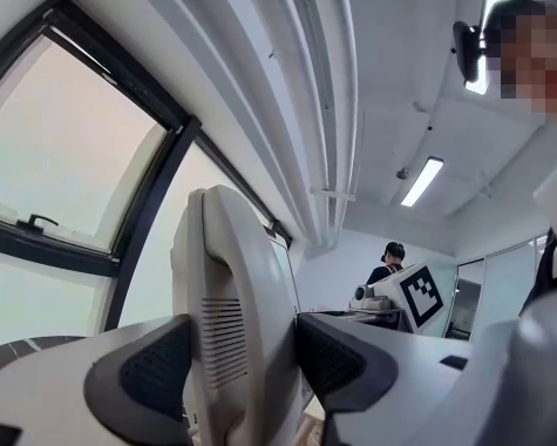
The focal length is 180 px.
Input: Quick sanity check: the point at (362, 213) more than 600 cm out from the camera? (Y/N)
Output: N.
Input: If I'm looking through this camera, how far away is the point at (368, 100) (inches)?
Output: ~71.4 in.
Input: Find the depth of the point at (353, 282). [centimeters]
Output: ~341.4 cm.
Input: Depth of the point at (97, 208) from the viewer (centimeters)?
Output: ~53.7 cm.
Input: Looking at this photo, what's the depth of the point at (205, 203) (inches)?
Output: ~3.9 in.
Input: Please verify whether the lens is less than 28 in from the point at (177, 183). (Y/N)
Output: N.
